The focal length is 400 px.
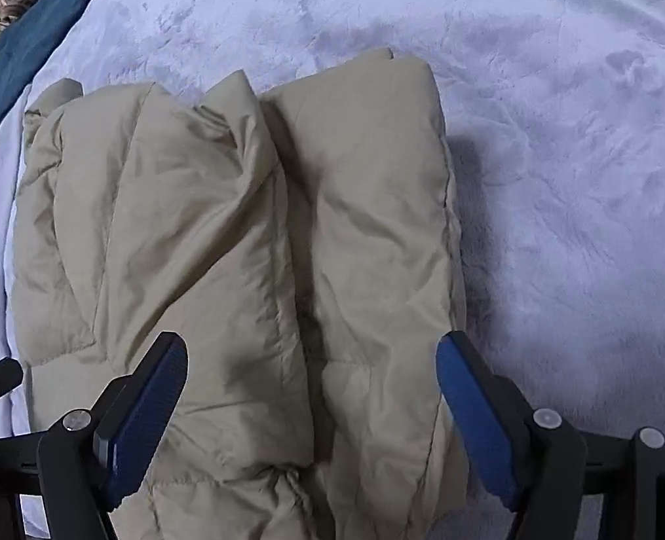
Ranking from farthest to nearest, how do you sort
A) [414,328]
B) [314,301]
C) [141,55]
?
1. [141,55]
2. [314,301]
3. [414,328]

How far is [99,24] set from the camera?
1.392 feet

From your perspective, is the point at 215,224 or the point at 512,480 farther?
the point at 215,224

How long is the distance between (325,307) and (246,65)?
19.8 centimetres

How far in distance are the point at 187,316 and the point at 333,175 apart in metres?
0.09

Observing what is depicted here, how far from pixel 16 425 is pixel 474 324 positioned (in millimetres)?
573

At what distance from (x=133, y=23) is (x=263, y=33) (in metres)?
0.22

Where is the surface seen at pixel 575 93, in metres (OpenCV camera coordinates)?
(0.137, -0.094, 0.178)

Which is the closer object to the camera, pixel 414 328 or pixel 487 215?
pixel 414 328

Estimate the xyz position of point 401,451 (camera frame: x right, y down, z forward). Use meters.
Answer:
(0.027, 0.071, 0.144)

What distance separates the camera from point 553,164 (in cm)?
17.6

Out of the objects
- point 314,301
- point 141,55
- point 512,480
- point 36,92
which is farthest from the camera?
point 36,92

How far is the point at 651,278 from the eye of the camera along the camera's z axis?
14.7 centimetres

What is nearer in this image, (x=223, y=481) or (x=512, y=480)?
(x=512, y=480)

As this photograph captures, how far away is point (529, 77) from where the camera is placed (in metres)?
0.19

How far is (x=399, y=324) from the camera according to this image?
0.507 feet

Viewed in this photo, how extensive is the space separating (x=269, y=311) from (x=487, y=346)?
0.329 ft

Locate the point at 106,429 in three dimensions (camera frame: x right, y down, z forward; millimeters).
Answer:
(-47, 35, 71)

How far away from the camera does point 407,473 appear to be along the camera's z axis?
14.1 centimetres

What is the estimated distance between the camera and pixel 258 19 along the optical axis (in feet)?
0.88

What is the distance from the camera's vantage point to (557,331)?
0.16 m

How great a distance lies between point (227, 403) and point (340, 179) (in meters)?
0.11

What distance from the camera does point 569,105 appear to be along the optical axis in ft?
0.58
